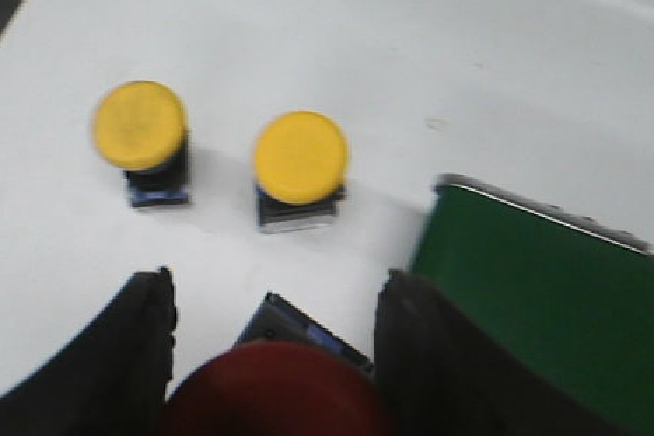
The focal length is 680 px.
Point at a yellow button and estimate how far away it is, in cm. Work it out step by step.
Location: (301, 147)
Edges: (254, 157), (346, 157)
Size in pixels = 346 - 254 = 92 px
True size ≈ 3.6 cm
Depth = focal length · true size / size in pixels = 680 · 3.6 / 92 = 26.6 cm
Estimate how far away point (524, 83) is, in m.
0.356
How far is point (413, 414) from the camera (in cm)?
10.3
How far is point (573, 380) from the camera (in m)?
0.248
